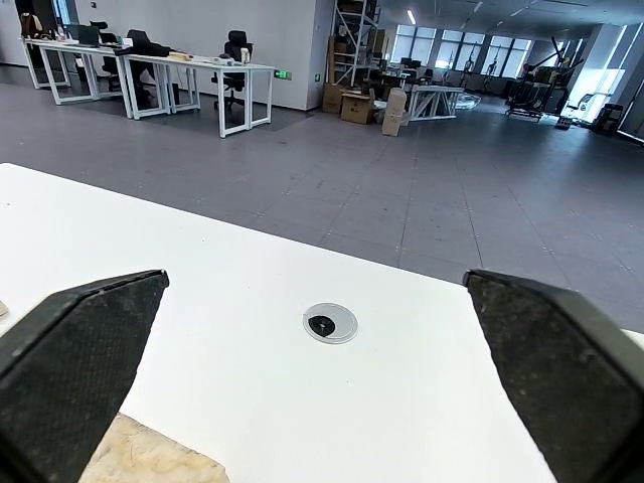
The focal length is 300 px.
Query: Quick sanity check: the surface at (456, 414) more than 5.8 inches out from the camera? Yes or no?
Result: yes
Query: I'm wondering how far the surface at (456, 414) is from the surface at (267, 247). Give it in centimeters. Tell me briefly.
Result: Between the surface at (267, 247) and the surface at (456, 414), the distance is 29.7 centimeters.
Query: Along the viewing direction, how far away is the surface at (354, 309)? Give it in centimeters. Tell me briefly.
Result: From the lens, the surface at (354, 309) is about 34.4 centimeters away.
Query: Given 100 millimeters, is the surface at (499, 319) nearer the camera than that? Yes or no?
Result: yes
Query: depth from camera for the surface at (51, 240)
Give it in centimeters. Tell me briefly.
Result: In this image, the depth of the surface at (51, 240) is roughly 39.3 centimeters.
